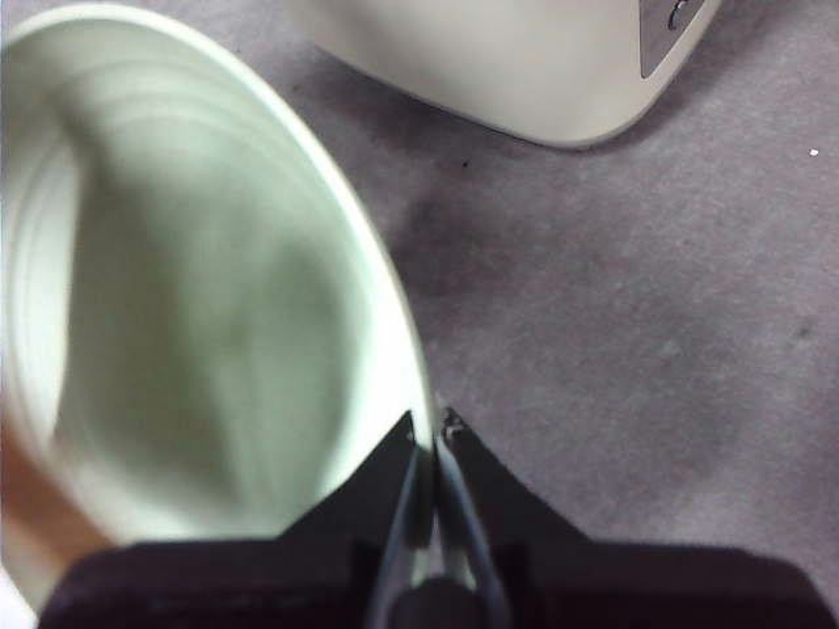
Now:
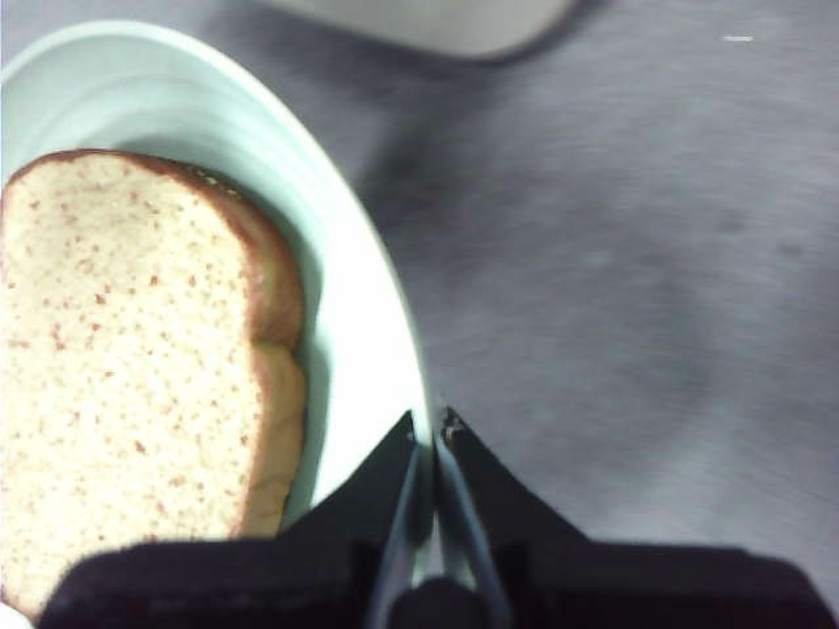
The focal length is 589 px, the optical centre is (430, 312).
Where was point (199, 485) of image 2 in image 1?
hidden
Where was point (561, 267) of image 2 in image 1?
[627, 352]
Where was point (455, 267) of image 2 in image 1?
[518, 339]
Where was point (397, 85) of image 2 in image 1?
[474, 160]
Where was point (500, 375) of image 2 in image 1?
[557, 452]
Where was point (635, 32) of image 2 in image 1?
[711, 135]
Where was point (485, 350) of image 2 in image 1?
[543, 425]
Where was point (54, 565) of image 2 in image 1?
hidden
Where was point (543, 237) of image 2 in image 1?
[609, 320]
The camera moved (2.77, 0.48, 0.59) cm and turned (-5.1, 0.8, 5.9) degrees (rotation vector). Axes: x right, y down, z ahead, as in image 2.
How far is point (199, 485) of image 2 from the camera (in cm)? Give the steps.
In image 1: hidden, so can't triangulate
Estimated depth ≈ 16.4 cm
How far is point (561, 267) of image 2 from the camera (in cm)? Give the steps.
In image 1: (627, 352)
Lens distortion: small
Corrected for the turn = (627, 352) rotated by (5.1, -0.8, -5.9) degrees = (618, 280)
Disparity in x = 618 − 561 = 57 px
Pixels from centre = 618 − 430 = 188 px
Depth = (focal length × move right − pixels from centre × move ahead) ÷ disparity = (589 × 2.77 − 188 × 0.59) ÷ 57 = (1631.53 − 110.92) ÷ 57 = 1520.61 ÷ 57 = 26.7 cm
